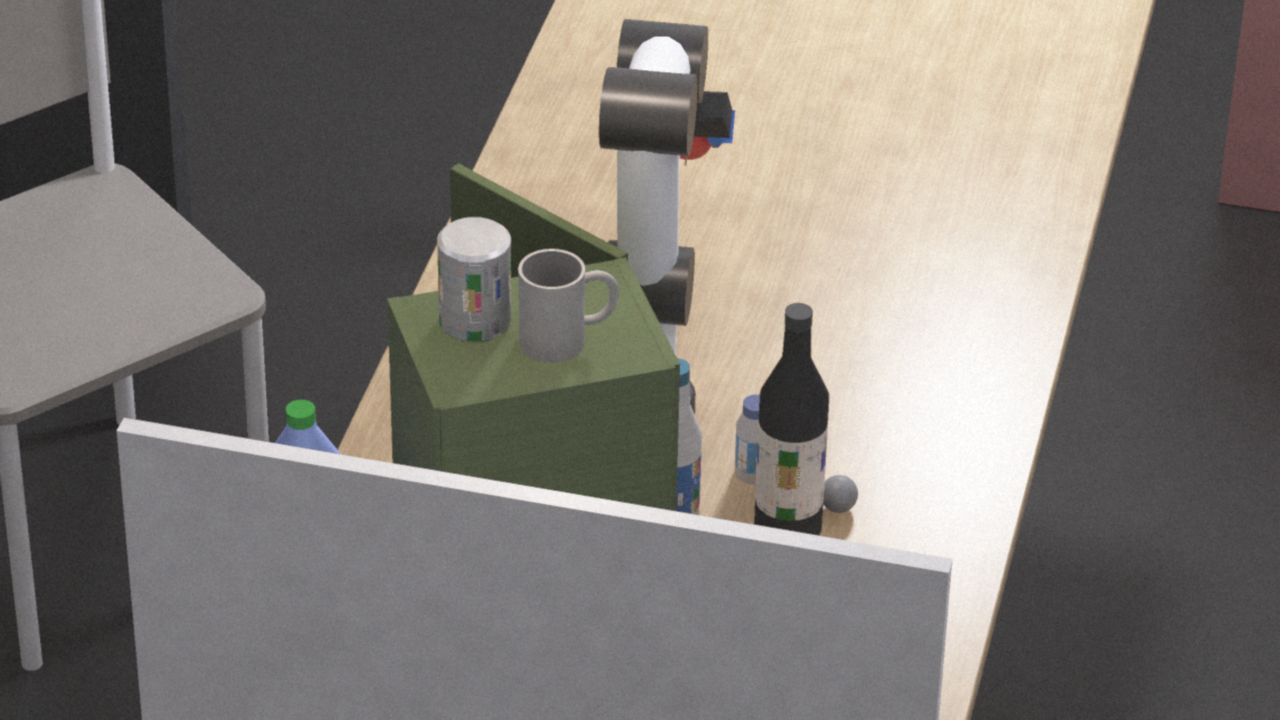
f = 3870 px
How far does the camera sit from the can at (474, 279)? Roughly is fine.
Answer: approx. 389 centimeters
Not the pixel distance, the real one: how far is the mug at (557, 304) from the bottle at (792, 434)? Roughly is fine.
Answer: approx. 42 centimeters
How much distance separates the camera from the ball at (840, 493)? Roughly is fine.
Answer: approx. 430 centimeters
